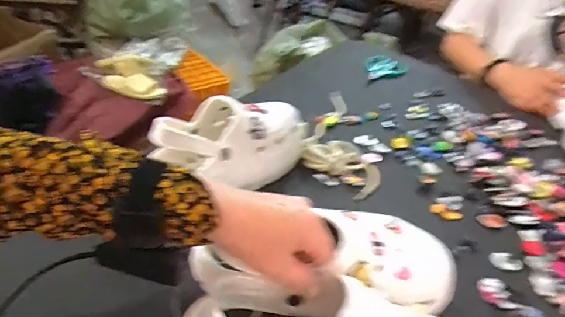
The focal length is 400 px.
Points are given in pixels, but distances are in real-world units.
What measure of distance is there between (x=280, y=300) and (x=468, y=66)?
99.1 cm

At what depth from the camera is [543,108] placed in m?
0.905

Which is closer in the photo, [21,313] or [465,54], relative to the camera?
[21,313]

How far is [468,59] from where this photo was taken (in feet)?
3.664

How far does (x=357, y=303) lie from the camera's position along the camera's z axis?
0.314m

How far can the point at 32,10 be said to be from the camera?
1997mm

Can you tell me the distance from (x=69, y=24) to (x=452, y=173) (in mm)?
2017

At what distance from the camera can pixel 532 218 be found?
59.5cm

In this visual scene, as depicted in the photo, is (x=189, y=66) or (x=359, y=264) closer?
(x=359, y=264)

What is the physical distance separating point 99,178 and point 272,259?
0.457 feet

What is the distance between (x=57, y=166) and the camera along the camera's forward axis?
10.54 inches

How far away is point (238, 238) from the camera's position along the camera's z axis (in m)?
0.289

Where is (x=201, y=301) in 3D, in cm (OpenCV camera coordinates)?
(-7.3, 12.8, 35.1)

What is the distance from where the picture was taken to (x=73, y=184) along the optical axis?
0.268 meters

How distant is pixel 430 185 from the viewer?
0.635 metres

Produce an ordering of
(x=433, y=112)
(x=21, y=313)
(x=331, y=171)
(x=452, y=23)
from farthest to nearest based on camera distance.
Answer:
(x=452, y=23)
(x=433, y=112)
(x=331, y=171)
(x=21, y=313)

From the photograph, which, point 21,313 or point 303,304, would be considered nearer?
point 303,304

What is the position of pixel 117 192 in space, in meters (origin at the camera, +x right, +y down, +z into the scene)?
(-0.117, 0.024, 0.278)

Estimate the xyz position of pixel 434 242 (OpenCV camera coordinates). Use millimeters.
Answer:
(152, 85, 415)

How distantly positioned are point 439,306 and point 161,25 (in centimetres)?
167.5

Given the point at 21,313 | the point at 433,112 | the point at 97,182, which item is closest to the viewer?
the point at 97,182

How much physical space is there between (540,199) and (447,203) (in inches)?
5.56

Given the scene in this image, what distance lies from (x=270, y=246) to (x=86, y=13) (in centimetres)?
181.8
